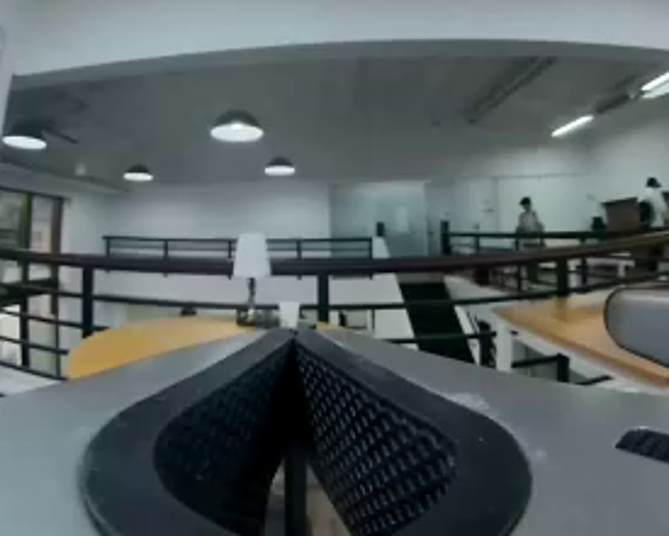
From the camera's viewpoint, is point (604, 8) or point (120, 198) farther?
point (120, 198)

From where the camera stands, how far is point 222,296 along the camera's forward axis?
682.2 centimetres

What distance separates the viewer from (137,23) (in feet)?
5.260

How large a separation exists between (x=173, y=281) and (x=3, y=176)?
349.6cm

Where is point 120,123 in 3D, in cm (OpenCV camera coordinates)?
(-361.1, -228.2, 521.3)

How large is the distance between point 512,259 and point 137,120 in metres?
5.895

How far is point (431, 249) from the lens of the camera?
697.2 centimetres

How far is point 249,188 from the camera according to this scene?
6493mm

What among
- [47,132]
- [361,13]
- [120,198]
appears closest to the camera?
[361,13]

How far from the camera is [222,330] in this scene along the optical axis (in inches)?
55.38

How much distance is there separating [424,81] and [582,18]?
3600 mm

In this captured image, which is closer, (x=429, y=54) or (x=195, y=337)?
(x=195, y=337)

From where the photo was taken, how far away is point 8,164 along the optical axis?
393.9cm

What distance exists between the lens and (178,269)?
1.800m

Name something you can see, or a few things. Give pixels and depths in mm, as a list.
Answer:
- railing (205, 247): 6565 mm

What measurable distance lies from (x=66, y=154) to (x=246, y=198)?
10.415 feet

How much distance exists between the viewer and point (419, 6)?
5.314ft

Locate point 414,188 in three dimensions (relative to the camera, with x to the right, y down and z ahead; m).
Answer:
(1.530, -1.433, 6.845)
